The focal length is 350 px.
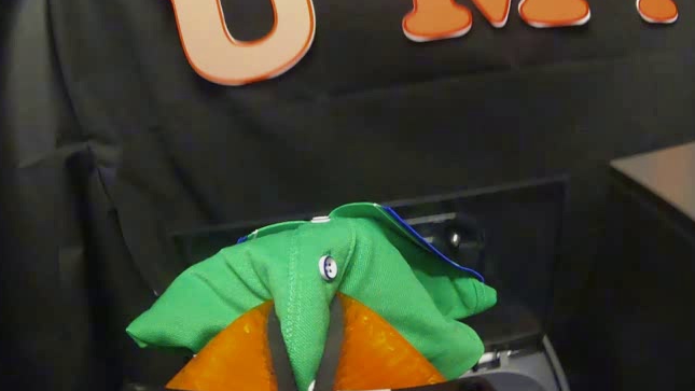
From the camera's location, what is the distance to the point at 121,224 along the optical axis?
0.650 m

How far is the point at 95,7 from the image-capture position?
507 millimetres

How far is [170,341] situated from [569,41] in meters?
0.711

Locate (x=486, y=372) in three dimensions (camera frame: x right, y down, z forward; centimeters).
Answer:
(18.4, 26.6, 36.1)

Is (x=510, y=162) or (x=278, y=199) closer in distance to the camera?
(x=510, y=162)

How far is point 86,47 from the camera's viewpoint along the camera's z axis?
0.534 m

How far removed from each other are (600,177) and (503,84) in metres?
0.324

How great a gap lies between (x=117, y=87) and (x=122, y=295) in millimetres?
541

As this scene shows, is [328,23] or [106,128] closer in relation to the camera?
[328,23]

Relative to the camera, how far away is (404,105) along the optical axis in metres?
0.568

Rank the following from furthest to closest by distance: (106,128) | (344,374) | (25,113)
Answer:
(106,128) → (25,113) → (344,374)

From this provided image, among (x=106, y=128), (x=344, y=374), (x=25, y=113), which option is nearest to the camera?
(x=344, y=374)

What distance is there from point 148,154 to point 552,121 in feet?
2.689

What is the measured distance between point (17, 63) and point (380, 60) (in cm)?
74.7

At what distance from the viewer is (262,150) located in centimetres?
64.1

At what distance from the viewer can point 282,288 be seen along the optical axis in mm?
133

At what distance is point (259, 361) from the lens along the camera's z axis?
98 mm

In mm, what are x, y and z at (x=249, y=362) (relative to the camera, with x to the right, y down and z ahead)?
(-29, 63, 96)

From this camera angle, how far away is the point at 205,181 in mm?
689

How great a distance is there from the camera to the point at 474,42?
0.503m

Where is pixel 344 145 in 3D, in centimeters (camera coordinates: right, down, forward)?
(-0.5, -10.1, 61.5)

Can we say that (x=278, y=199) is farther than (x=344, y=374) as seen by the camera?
Yes

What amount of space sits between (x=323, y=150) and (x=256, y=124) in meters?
0.137
